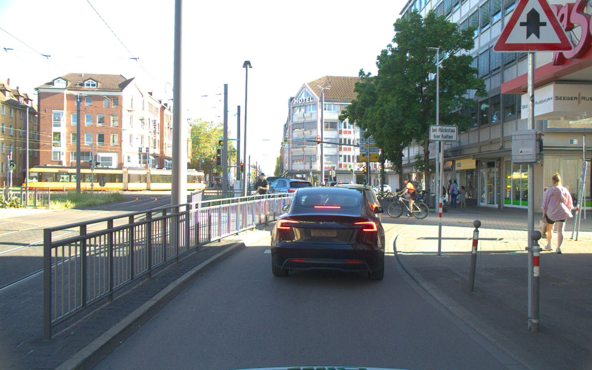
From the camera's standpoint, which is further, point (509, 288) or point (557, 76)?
point (557, 76)

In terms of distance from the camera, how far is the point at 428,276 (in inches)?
321

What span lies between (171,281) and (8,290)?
204 centimetres

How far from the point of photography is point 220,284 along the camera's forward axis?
24.4ft

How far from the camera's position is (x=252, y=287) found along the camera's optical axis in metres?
7.33

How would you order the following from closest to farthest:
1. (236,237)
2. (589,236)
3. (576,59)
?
1. (576,59)
2. (236,237)
3. (589,236)

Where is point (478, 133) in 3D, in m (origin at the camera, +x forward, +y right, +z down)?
(34.36, 12.24, -3.22)

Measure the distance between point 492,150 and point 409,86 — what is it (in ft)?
18.9

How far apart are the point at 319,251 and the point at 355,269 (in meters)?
0.58

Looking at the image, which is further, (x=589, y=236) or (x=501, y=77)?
(x=501, y=77)

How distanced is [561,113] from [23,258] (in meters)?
10.4

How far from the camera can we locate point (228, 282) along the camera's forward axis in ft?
24.8

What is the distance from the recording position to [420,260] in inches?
388

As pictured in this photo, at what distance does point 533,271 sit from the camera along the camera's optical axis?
8434 millimetres

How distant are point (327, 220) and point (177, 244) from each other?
2785mm

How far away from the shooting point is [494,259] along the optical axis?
32.1ft

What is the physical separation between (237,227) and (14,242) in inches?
197

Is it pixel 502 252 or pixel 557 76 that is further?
pixel 502 252

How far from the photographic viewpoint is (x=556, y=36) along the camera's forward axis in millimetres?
5165

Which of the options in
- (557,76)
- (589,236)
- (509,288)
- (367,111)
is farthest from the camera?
(367,111)

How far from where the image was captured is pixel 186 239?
914 cm

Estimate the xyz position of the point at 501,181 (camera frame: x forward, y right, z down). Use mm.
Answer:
(30461, 12258, -44)

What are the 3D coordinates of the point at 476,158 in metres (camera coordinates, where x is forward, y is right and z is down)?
(30.60, 10.81, -1.37)
